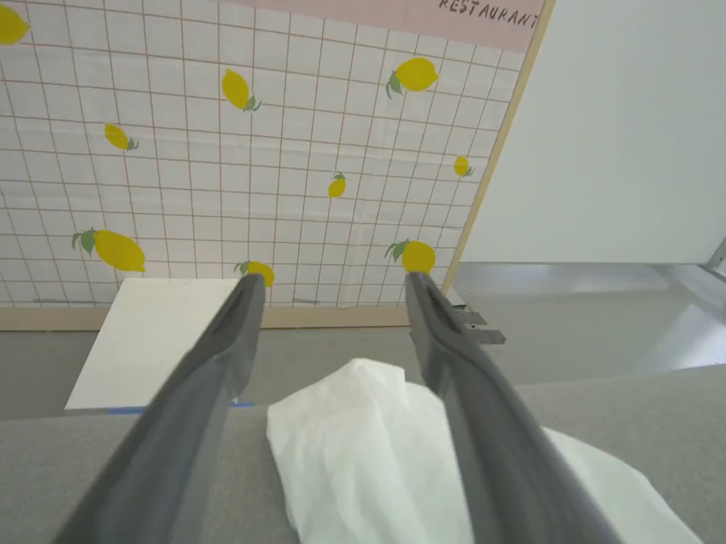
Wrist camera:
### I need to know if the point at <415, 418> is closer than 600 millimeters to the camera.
Yes.

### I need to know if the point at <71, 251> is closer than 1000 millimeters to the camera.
Yes.

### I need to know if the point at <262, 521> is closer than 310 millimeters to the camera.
Yes.

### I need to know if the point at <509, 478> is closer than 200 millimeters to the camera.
Yes.

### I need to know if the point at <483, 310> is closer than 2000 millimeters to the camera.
Yes.

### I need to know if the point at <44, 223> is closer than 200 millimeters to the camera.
No.

